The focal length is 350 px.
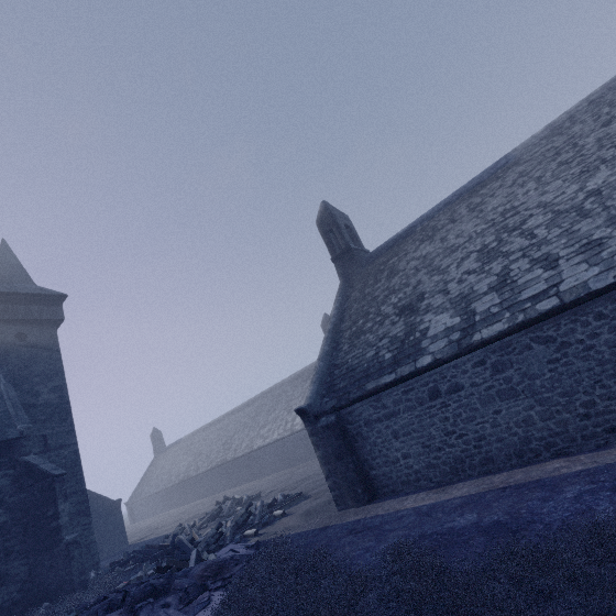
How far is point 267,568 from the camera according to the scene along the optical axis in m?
6.64

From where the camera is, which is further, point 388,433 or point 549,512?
point 388,433

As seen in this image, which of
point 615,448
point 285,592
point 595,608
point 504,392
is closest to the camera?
point 595,608

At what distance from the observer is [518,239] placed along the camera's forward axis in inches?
390

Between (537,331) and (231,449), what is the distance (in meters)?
38.5

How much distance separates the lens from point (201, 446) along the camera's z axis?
4771cm

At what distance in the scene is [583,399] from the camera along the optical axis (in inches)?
288

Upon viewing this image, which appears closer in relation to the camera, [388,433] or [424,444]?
[424,444]

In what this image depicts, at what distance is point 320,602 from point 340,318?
1103 centimetres

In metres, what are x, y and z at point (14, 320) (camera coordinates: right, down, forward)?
(-15.98, 0.73, 19.00)

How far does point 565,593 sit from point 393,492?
7.01 metres

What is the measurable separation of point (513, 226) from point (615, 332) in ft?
14.8

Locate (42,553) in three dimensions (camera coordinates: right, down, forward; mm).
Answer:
(-10373, 9632, 13379)

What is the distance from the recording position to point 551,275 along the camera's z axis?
817cm

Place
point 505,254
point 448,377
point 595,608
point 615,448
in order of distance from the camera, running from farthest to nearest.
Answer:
point 505,254 → point 448,377 → point 615,448 → point 595,608

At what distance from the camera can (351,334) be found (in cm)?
1326

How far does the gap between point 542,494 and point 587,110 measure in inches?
501

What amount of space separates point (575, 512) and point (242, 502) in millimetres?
19610

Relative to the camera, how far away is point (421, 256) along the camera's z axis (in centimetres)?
1333

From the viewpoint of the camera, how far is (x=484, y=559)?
4878mm

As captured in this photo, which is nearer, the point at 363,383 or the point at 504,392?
the point at 504,392

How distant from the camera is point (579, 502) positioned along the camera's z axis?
5362mm

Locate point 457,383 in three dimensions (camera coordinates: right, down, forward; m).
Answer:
(3.76, 1.91, 8.86)
